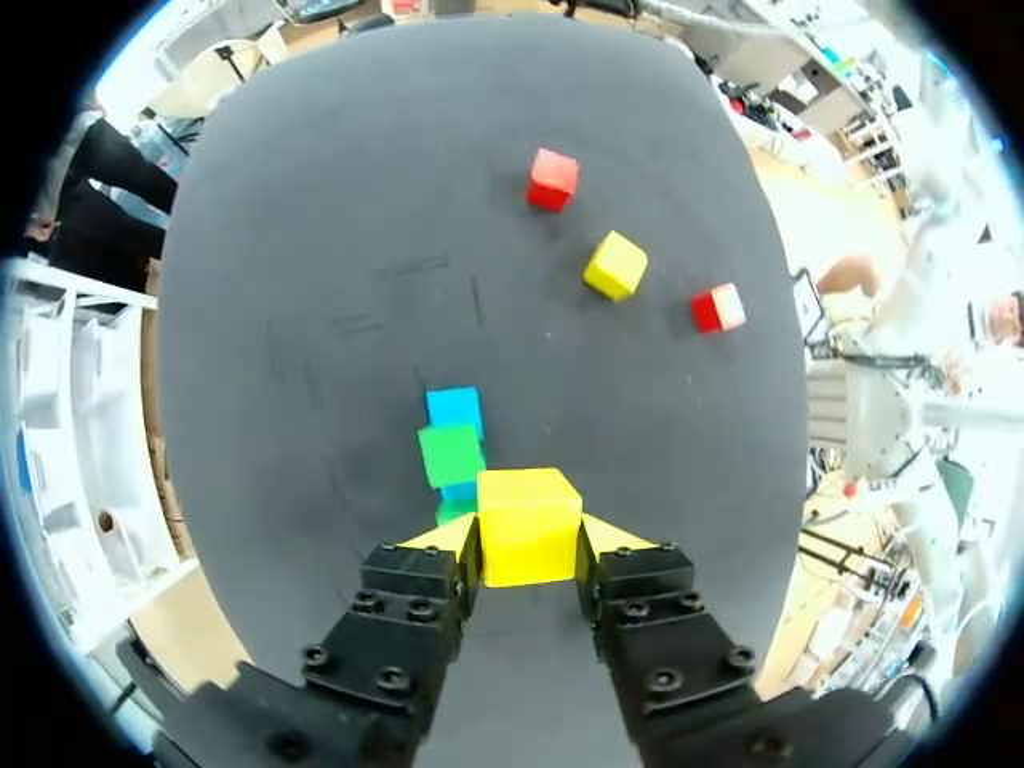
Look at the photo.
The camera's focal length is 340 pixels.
### Jaw opening for the green cube near 453,456? Use a full sentence.
The physical width of the green cube near 453,456 comes out to 31 millimetres.

### Would you say the green cube near 453,456 or the red cube near 556,172 is farther from the camera? Use a full sentence.
Measured from the camera, the farther of the green cube near 453,456 and the red cube near 556,172 is the red cube.

### Taking depth into account, what's the distance between the yellow plastic cube near 532,508 and the red cube near 556,172? Use a full sentence.
The Euclidean distance from the yellow plastic cube near 532,508 to the red cube near 556,172 measures 221 millimetres.

